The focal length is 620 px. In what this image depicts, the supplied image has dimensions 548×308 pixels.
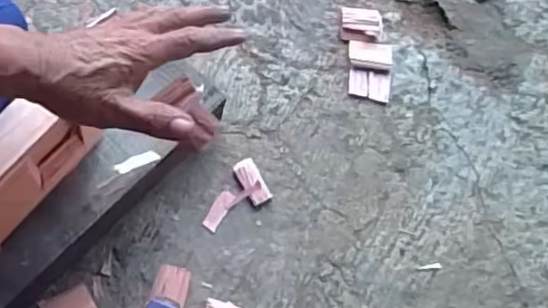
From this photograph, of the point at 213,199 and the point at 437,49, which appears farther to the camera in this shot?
the point at 437,49

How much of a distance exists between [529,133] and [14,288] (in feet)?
2.007

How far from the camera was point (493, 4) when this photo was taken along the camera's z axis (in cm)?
85.9

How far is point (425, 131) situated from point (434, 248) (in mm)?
144

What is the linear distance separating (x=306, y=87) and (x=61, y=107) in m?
0.391

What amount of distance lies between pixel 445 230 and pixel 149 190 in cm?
33.3

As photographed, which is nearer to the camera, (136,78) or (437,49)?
(136,78)

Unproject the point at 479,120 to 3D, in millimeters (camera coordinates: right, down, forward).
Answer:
(247, -42, 783)

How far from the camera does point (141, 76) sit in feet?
1.496

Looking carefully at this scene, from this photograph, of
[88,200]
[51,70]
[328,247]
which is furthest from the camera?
[328,247]

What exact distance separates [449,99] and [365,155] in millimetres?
136

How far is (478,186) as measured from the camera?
29.56 inches

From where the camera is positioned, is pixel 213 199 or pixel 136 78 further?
pixel 213 199

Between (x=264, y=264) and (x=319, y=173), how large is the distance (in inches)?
5.02

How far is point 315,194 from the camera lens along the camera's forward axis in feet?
2.355

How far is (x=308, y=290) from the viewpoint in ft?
2.211

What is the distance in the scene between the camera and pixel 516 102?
801 mm

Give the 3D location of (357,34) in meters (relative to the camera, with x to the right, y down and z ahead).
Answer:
(0.105, -0.151, 0.800)

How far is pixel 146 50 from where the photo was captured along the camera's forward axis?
45.0cm

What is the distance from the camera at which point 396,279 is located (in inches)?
27.25

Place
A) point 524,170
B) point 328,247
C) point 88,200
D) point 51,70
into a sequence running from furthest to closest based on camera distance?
point 524,170 → point 328,247 → point 88,200 → point 51,70

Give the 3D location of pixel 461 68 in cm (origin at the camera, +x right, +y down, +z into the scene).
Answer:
(23.4, -10.9, 81.1)

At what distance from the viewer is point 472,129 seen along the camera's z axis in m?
0.777
